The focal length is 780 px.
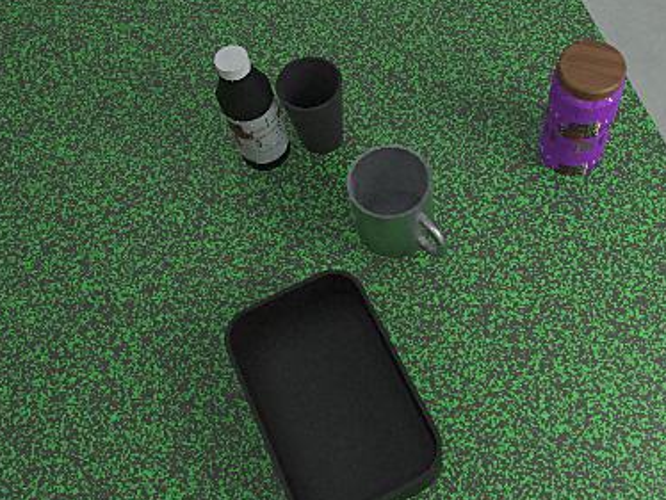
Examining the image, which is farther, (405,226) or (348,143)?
(348,143)

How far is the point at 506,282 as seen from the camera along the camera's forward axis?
741mm

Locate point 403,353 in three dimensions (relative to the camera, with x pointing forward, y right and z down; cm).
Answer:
(72.6, 6.6, 9.6)

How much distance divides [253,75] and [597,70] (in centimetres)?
30.9

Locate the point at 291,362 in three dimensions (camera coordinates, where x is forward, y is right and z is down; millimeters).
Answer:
(734, -38, 104)

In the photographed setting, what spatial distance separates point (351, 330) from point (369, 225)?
0.103 metres

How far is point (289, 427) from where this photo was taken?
0.708 m

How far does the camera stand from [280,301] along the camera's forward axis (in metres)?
0.721

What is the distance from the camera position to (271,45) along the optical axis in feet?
2.956

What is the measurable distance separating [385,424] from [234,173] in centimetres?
31.2

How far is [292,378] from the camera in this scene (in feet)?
2.385

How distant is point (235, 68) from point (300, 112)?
0.080 meters

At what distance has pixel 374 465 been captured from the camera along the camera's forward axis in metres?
0.684

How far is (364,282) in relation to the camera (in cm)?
76.1

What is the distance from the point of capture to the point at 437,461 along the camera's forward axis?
63.1 centimetres
